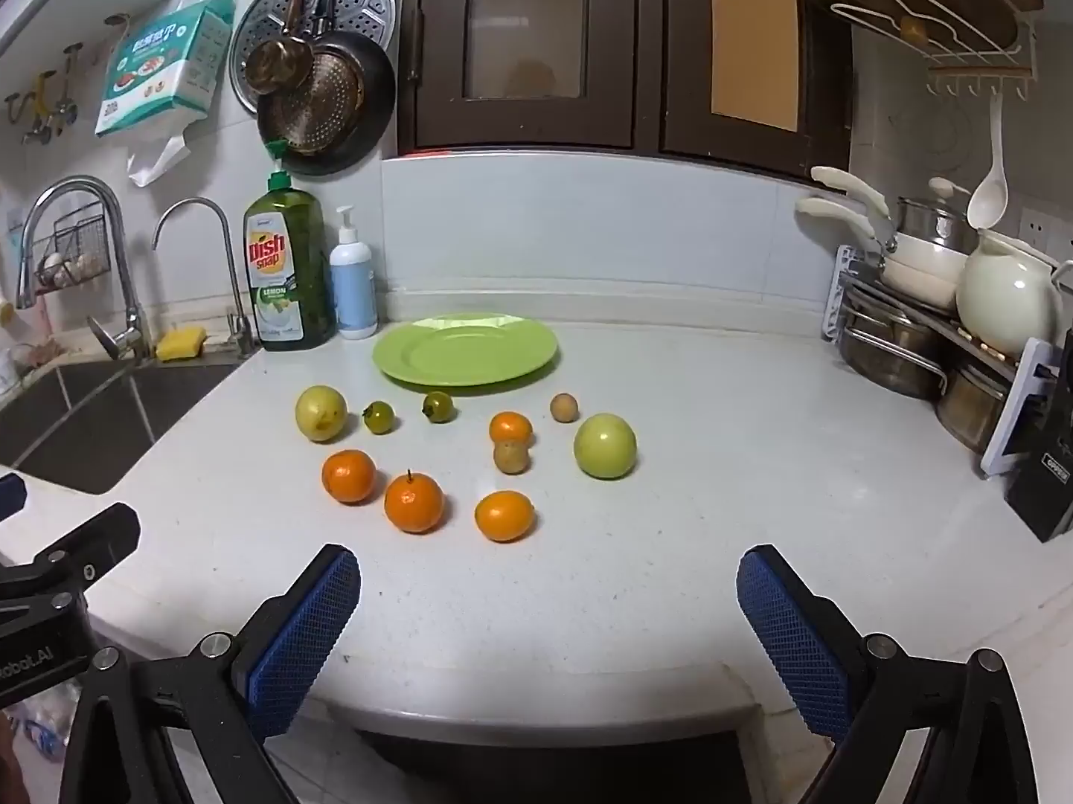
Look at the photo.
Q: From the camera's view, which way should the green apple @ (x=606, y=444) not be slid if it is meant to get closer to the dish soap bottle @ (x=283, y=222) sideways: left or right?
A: right
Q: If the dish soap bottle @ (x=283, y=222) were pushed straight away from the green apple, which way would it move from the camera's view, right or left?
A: left
